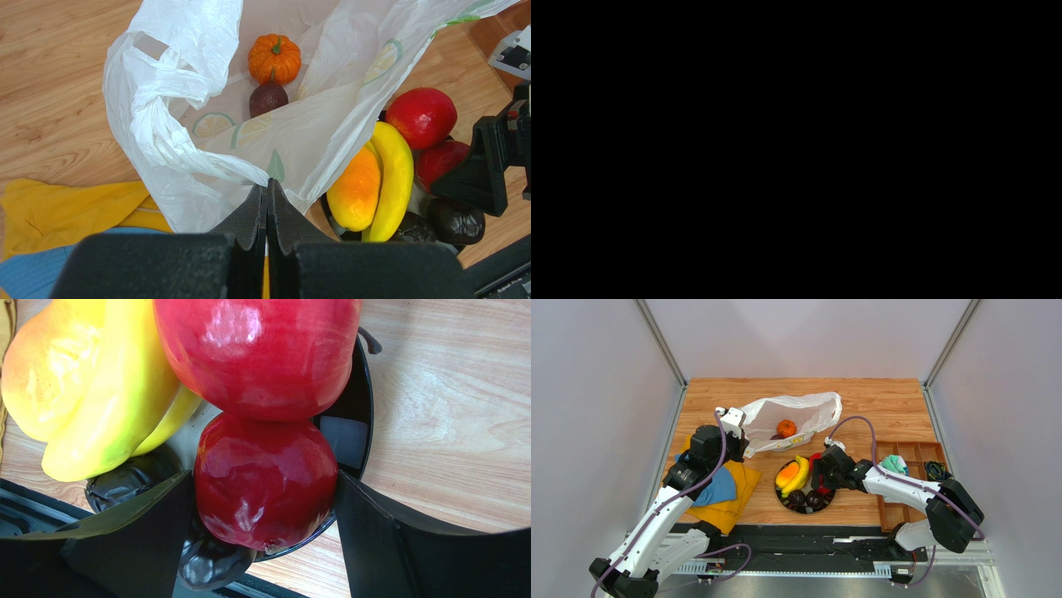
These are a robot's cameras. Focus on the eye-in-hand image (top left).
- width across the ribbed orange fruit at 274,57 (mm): 80
